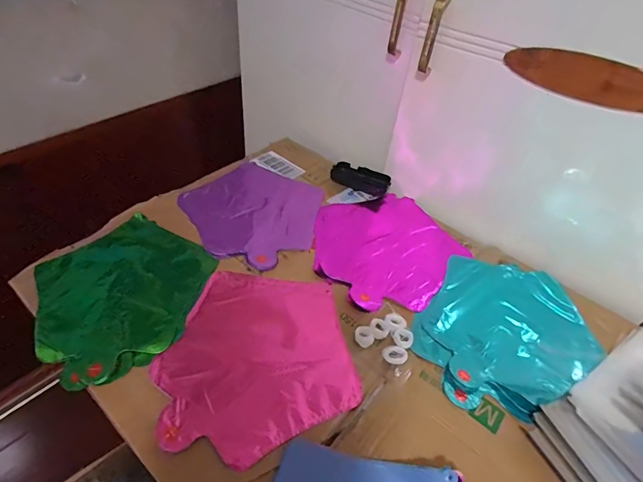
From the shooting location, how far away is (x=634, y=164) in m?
0.55

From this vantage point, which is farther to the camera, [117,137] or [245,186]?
[117,137]

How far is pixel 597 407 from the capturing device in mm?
481

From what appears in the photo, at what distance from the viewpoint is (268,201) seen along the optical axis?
70.0cm

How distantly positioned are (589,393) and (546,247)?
236 mm

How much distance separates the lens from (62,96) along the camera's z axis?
0.86 m

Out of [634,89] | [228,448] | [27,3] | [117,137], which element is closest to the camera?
[228,448]

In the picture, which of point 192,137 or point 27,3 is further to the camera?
point 192,137

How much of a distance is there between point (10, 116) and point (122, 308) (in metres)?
0.66

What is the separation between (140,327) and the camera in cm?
49.1

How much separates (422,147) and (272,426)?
0.52 metres

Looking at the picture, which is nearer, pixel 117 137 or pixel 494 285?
pixel 494 285

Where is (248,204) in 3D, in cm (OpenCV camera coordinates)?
(-13.1, -6.5, 68.1)

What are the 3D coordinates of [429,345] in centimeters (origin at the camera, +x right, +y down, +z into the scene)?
(13.8, 13.6, 51.8)

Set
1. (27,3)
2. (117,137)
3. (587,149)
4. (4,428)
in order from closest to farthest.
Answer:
1. (587,149)
2. (27,3)
3. (117,137)
4. (4,428)

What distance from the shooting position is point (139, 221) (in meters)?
0.62

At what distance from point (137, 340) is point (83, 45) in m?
0.70

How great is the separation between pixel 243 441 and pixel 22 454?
1.12 metres

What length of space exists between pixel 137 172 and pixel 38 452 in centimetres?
88.7

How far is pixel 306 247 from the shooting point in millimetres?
633

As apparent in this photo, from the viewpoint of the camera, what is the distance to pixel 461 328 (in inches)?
21.53

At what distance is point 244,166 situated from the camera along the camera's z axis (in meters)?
0.78

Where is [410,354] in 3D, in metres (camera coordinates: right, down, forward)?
(0.110, 0.144, 0.504)
